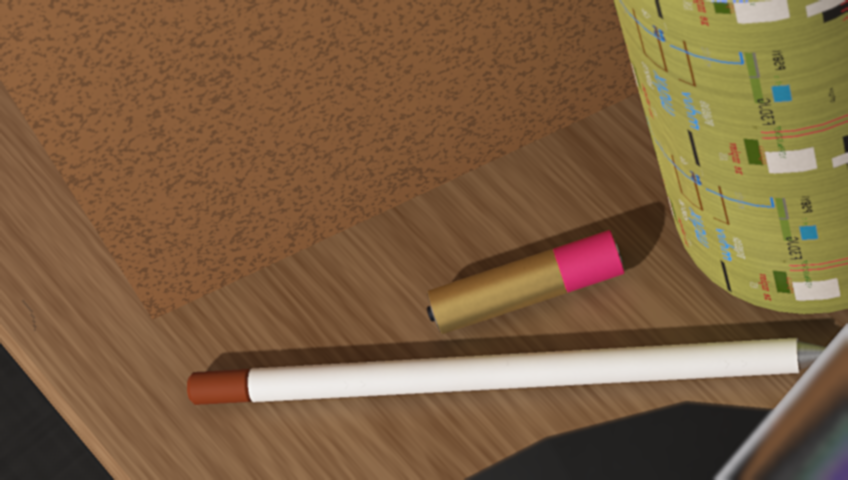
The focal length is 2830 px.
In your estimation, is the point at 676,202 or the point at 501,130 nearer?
the point at 676,202

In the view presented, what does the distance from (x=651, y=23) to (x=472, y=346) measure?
0.413 ft

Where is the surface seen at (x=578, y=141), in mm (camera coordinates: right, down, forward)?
(36, -23, 662)

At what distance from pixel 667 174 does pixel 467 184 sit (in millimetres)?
72

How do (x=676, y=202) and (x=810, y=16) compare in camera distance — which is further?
(x=676, y=202)

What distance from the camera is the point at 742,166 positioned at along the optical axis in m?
0.570

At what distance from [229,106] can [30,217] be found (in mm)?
95

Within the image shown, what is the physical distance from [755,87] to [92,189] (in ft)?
0.507

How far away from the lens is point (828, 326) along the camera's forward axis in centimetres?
62.5

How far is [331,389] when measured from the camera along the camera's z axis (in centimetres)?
63.7

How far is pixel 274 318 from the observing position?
0.656m

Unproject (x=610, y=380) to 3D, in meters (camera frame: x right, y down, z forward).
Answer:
(0.041, 0.031, 0.625)

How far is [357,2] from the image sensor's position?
598mm

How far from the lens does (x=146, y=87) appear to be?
593 millimetres

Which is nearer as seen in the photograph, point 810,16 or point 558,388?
point 810,16

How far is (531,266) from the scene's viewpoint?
2.088 feet

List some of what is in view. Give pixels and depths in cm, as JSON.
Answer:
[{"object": "battery", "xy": [525, 282], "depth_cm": 63.5}]

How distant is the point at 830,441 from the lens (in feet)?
1.069
